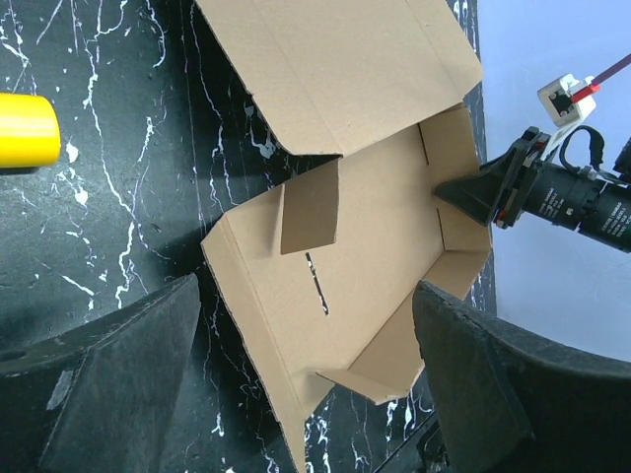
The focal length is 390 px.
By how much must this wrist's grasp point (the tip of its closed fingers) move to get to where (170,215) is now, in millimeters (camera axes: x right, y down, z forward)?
(-80, -33, 80)

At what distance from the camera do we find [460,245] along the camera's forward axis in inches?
19.33

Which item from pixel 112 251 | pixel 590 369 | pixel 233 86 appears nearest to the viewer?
pixel 590 369

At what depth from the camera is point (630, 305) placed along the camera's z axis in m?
0.616

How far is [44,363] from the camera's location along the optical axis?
0.223 ft

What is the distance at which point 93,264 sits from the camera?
0.197 meters

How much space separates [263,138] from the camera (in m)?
0.286

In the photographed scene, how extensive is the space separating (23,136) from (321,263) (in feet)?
0.737

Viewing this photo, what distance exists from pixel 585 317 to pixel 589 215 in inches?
15.16

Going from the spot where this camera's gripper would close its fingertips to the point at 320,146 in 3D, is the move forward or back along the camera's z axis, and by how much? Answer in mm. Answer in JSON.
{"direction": "forward", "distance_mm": 88}

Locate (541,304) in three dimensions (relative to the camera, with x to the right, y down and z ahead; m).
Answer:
(0.425, 0.120, 0.697)

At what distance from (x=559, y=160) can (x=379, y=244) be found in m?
0.223

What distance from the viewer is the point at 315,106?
0.246m

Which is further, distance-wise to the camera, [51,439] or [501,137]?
[501,137]

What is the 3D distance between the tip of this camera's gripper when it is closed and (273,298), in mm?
142

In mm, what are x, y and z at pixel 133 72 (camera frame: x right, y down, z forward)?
(-98, -93, 215)

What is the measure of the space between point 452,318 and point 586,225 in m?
0.359

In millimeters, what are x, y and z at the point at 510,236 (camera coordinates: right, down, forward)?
(375, -5, 714)

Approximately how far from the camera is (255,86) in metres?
0.216

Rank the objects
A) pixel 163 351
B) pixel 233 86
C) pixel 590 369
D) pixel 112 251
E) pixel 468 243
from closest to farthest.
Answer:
1. pixel 590 369
2. pixel 163 351
3. pixel 112 251
4. pixel 233 86
5. pixel 468 243

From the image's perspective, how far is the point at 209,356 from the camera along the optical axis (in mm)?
247

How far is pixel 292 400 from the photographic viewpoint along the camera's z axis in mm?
284

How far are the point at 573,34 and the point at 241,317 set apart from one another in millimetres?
725

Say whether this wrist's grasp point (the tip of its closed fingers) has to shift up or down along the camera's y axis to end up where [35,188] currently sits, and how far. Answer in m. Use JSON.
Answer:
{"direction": "up", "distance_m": 0.042}

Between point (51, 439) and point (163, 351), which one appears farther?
point (163, 351)

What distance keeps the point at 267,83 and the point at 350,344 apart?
9.37 inches

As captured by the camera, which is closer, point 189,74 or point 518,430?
point 518,430
